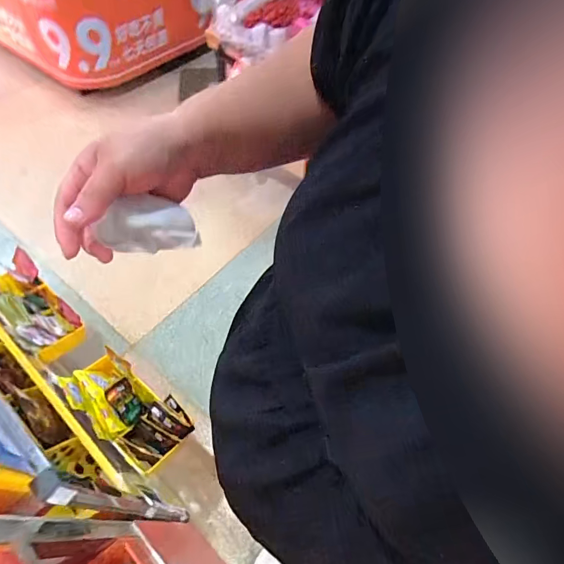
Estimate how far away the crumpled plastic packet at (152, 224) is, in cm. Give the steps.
Edge pixels: (91, 227), (196, 227)
Real span: about 9.2 cm
Span in the image = 196 - 91 = 105 px
Focal length: about 380 px
Distance from the camera = focal length * real span / span in the image = 380 * 9.2 / 105 = 33.3 cm
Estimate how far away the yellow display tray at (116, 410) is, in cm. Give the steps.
Edge pixels: (74, 370), (164, 460)
Real span: about 29.8 cm
Span in the image = sqrt((164 - 74)^2 + (460 - 370)^2) = 127 px
Distance from the camera = focal length * real span / span in the image = 380 * 29.8 / 127 = 89.2 cm
